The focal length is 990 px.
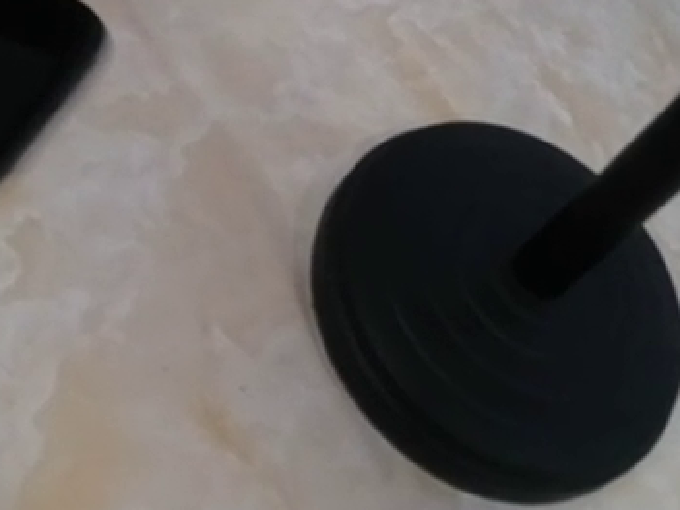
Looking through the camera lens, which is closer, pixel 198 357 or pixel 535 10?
pixel 198 357

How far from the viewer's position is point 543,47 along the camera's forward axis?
34.6 centimetres

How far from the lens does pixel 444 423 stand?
238mm

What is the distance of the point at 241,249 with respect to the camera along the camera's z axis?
0.258m

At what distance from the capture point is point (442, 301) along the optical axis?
0.251 m

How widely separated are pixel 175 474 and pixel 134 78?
0.373 feet

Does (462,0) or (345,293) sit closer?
(345,293)

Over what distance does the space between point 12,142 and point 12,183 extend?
0.010 meters

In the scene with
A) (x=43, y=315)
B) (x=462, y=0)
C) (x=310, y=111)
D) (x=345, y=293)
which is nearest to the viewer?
(x=43, y=315)

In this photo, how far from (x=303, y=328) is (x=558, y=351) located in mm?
66

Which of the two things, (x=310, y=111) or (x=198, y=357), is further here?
(x=310, y=111)

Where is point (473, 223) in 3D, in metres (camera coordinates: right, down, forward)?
(0.036, -0.008, 0.267)

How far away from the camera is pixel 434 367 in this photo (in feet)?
0.794

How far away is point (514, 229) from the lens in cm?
27.0

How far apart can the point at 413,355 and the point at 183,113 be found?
0.094m

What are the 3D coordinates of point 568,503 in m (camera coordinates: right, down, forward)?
(0.061, 0.065, 0.258)

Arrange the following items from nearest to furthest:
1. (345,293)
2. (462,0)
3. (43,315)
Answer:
(43,315) → (345,293) → (462,0)

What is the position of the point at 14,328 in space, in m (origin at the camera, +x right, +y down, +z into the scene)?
(-0.076, 0.018, 0.223)

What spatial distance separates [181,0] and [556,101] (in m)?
0.132

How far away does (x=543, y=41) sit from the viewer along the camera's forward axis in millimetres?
348

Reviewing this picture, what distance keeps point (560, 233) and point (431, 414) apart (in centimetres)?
5.4

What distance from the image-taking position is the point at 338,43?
0.309 m

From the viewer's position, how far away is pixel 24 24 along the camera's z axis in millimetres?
257
